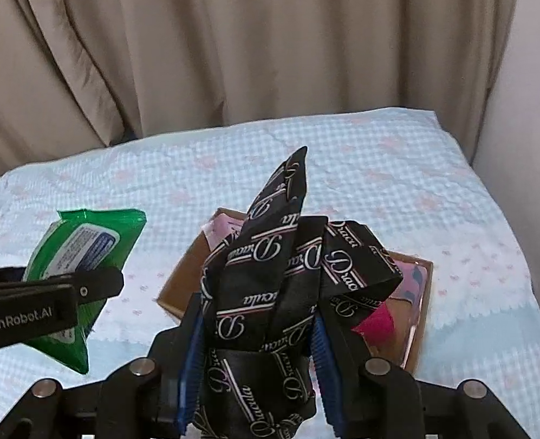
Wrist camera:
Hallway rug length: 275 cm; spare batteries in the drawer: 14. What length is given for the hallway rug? 275 cm
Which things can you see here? There is a black gripper, a crumpled black patterned item, a brown box with pink things in it, a green packet, a light textured cover and beige curtains.
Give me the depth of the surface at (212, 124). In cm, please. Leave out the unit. 94.1
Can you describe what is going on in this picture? A black gripper is holding a crumpled black item with a pale printed pattern above a bed-like surface with a light, textured cover. Behind it is an open brown box with some pink things inside, and a crinkled green packet is at the left. Beige curtains hang in the background.
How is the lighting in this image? The lighting is soft and fairly even, and the scene is clear enough to make out.
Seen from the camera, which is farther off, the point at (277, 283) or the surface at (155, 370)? point at (277, 283)
